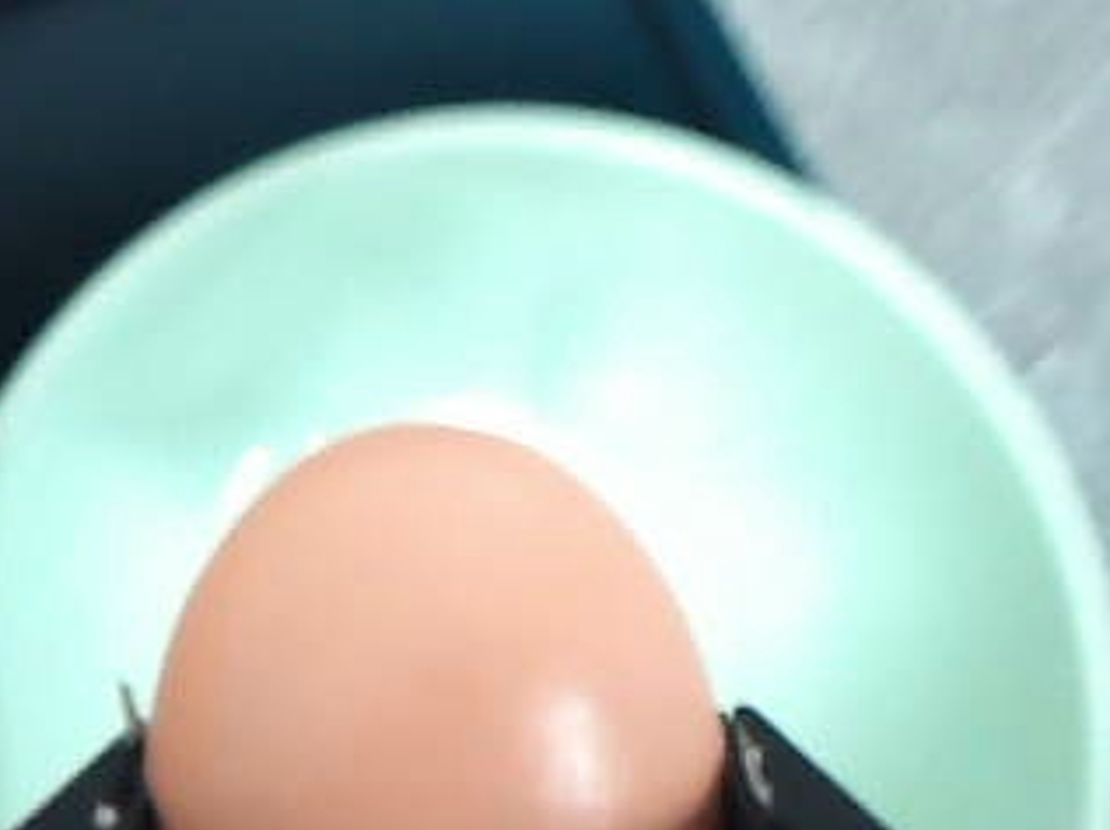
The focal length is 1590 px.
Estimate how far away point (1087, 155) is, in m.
0.270
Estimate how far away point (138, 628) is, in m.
0.212
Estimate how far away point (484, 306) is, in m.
0.214
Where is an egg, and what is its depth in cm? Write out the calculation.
Location: (435, 730)
Opposite edges: (159, 812), (719, 812)
Size in the image = 719 - 159 = 560 px
Real size: about 3.8 cm
Distance from the camera = focal length * real size / size in the image = 1590 * 3.8 / 560 = 10.8 cm
